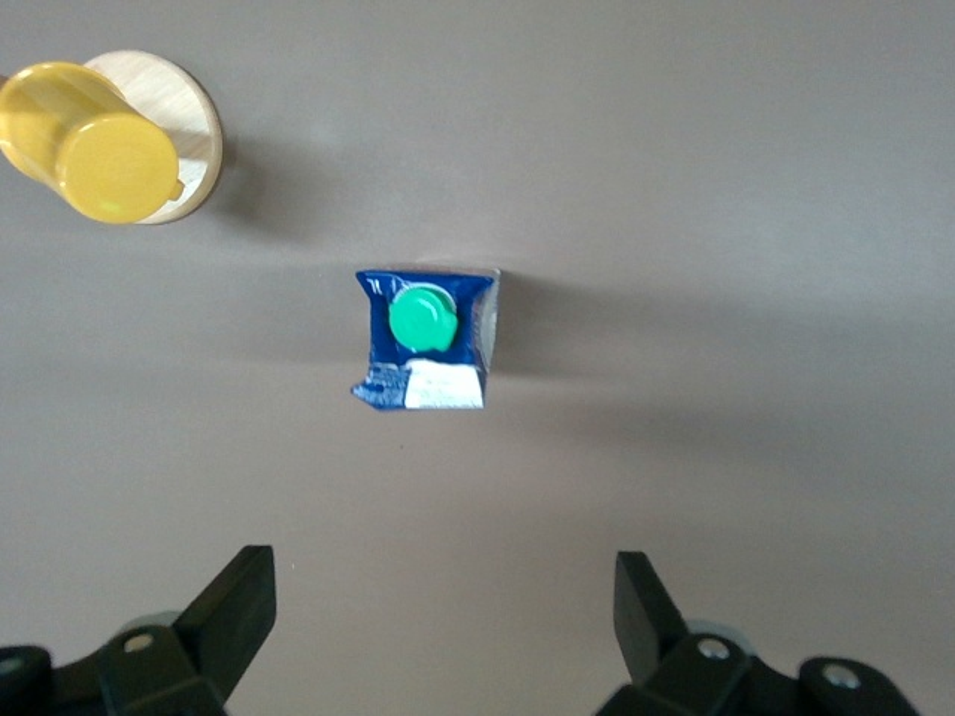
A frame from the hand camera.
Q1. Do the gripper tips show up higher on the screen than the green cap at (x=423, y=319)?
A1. No.

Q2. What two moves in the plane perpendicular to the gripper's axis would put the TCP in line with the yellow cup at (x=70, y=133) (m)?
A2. 0.211 m left; 0.173 m up.

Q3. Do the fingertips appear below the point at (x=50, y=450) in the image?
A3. Yes.

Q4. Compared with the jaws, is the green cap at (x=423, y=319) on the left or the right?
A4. Left.

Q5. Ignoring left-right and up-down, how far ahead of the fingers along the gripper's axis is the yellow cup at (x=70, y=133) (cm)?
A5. ~15.9 cm.

